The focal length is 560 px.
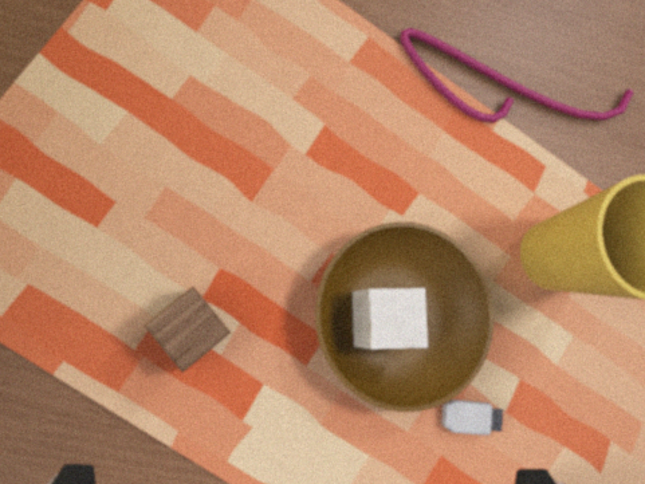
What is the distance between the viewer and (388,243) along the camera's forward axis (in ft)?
1.171

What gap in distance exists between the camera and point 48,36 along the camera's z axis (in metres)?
0.339

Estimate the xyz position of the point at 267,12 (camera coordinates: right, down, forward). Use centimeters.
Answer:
(-3.7, -15.2, 37.3)

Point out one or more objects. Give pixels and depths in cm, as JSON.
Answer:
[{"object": "block", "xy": [389, 318], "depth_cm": 32.2}, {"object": "cup", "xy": [634, 243], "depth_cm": 36.1}, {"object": "plug", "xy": [471, 417], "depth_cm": 35.8}, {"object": "bowl", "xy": [447, 317], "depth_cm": 36.7}, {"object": "cube", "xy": [187, 329], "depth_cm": 30.1}]

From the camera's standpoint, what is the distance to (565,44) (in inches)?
16.82

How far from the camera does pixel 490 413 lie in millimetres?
362

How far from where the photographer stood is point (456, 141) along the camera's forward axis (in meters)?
0.393

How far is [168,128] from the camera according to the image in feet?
1.137

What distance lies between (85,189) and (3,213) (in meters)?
0.047

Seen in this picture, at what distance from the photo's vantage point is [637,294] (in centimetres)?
30.6

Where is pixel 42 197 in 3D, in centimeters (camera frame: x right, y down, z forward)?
(-16.4, -2.6, 32.3)

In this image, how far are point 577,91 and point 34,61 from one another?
1.221 ft

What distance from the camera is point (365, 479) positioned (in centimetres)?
34.6

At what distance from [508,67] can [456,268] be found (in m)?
0.159
